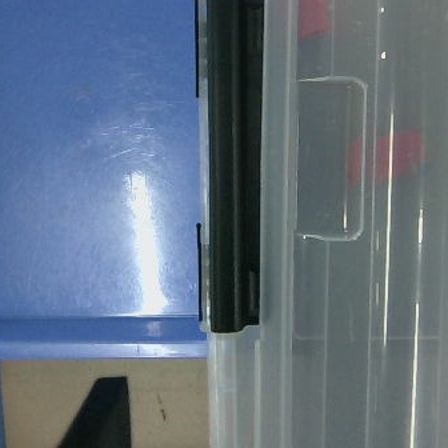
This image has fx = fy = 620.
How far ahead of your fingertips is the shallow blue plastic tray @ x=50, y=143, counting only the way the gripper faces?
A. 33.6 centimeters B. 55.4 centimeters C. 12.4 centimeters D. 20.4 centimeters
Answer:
A.
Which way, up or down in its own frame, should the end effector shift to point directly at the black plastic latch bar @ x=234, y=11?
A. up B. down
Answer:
A.
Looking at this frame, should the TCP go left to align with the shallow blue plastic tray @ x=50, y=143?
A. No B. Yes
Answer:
B.
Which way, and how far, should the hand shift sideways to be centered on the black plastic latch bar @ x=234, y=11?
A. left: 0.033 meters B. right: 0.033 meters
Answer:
A.
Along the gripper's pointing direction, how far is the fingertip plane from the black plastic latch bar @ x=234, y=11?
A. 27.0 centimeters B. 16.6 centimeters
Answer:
B.
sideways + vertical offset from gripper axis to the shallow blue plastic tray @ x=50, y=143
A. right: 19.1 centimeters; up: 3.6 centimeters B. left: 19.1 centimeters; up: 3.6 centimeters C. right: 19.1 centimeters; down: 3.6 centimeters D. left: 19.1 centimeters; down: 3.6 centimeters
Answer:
B.
